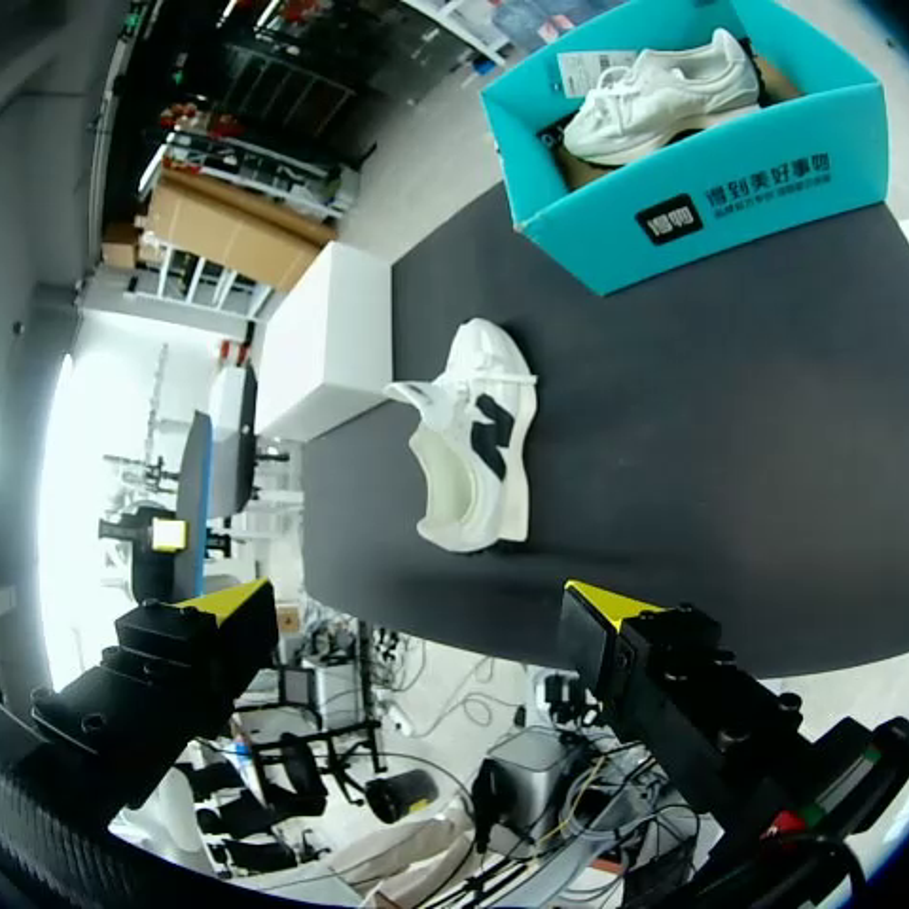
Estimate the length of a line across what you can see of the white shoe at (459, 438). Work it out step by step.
Real size ≈ 14.3 cm
Edge pixels: (412, 450), (530, 422)
Size in pixels = √((530 − 412)² + (450 − 422)²) = 121 px
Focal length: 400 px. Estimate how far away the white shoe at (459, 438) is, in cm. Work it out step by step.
Distance = focal length × real size / size in pixels = 400 × 14.3 / 121 = 47.3 cm
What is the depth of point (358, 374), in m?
0.667
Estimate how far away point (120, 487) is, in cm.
138.2
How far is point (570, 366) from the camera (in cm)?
43.1
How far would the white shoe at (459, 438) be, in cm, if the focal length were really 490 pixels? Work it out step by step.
Distance = focal length × real size / size in pixels = 490 × 14.3 / 121 = 57.9 cm
